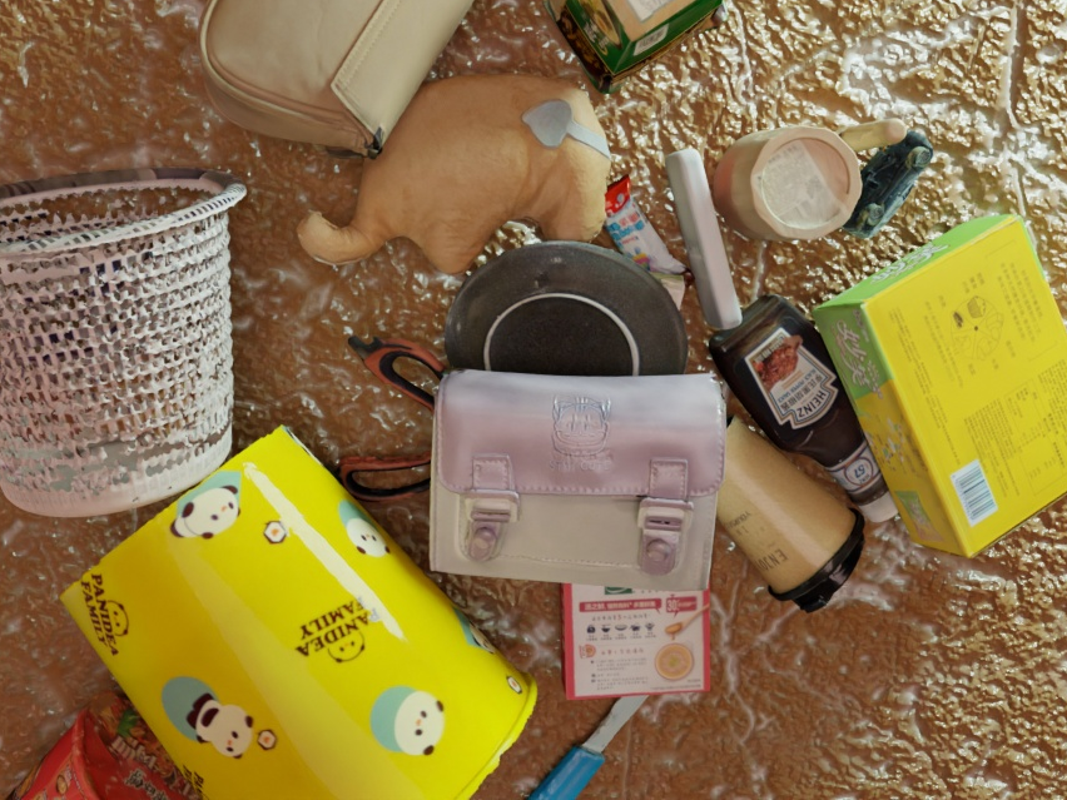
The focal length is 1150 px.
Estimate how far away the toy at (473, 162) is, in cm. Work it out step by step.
Edges: (297, 227), (602, 227)
Actual size ≈ 21.8 cm
Size in pixels = 602 − 297 = 305 px
Depth = focal length × actual size / size in pixels = 1150 × 21.8 / 305 = 82.2 cm
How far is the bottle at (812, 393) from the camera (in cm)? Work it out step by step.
Edges: (743, 309), (891, 518)
Actual size ≈ 19.7 cm
Size in pixels = √((891 − 743)² + (518 − 309)²) = 256 px
Depth = focal length × actual size / size in pixels = 1150 × 19.7 / 256 = 88.5 cm
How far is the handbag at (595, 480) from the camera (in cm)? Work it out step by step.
Edges: (431, 480), (722, 480)
Actual size ≈ 20.3 cm
Size in pixels = 722 − 431 = 291 px
Depth = focal length × actual size / size in pixels = 1150 × 20.3 / 291 = 80.2 cm
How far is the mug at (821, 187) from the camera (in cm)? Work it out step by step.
Edges: (723, 155), (900, 142)
Actual size ≈ 12.8 cm
Size in pixels = √((900 − 723)² + (155 − 142)²) = 177 px
Depth = focal length × actual size / size in pixels = 1150 × 12.8 / 177 = 83.2 cm
